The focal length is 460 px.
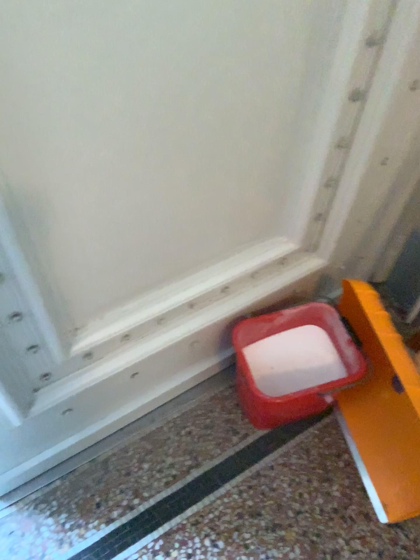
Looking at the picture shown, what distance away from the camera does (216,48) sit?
0.64 m

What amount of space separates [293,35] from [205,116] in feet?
0.59

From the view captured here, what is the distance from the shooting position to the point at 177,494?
1177mm

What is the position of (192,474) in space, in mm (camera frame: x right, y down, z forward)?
(-43, 522, 1206)

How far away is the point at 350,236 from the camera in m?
1.28

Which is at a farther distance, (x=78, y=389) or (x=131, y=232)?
(x=78, y=389)

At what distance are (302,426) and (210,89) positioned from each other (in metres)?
0.96

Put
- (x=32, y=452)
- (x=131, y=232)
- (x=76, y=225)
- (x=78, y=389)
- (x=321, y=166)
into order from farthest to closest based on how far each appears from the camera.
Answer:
(x=32, y=452), (x=78, y=389), (x=321, y=166), (x=131, y=232), (x=76, y=225)

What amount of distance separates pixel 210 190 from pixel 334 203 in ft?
1.27

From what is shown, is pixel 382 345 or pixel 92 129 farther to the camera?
pixel 382 345

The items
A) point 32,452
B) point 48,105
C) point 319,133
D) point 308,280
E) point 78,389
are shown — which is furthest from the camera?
point 308,280

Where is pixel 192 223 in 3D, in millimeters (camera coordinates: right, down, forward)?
(-32, -98, 890)

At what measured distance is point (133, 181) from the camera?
2.41 ft

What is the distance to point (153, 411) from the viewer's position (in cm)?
131

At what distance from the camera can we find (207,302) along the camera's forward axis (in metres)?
1.11

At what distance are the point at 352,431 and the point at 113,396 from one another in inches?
25.9

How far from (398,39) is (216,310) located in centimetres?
67

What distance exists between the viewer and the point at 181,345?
3.87 ft

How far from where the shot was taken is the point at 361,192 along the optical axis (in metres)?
1.14

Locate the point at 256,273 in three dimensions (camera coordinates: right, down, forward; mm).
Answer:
(116, -2, 1143)

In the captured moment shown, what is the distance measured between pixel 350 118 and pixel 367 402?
29.7 inches

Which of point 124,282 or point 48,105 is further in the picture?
point 124,282

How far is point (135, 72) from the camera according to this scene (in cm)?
61
